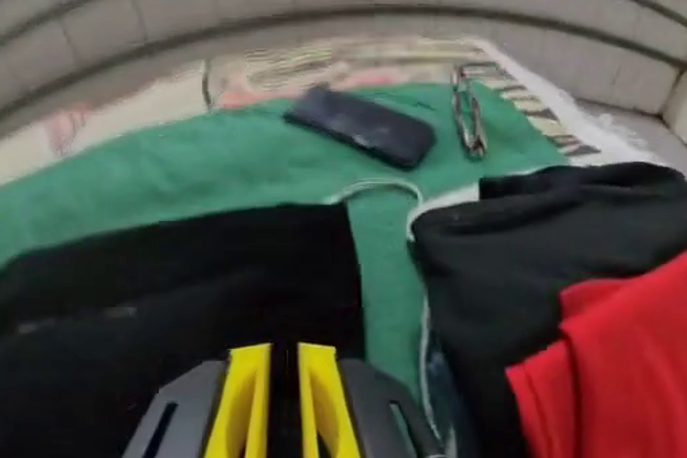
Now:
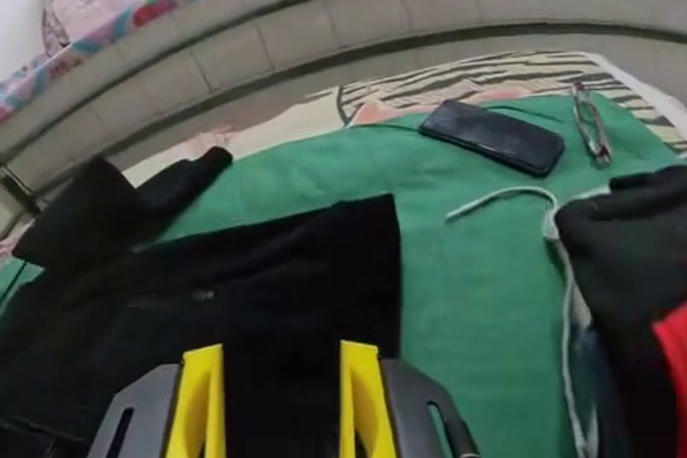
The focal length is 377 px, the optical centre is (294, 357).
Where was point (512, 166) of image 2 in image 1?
[378, 157]
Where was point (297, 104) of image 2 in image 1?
[160, 81]
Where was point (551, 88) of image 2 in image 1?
[431, 75]
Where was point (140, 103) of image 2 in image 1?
[5, 77]
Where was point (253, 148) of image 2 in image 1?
[110, 133]
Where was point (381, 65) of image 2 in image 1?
[260, 41]
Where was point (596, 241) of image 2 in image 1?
[452, 261]
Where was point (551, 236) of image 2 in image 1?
[411, 240]
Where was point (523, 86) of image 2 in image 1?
[400, 72]
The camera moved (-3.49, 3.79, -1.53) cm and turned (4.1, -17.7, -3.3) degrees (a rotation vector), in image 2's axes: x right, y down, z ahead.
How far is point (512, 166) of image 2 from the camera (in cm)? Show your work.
Same point in image 1: (378, 157)
Lens distortion: too large to triangulate
Depth: about 40.5 cm
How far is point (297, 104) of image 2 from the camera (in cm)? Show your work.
Same point in image 1: (160, 81)
Lens distortion: too large to triangulate
Depth: about 71.0 cm
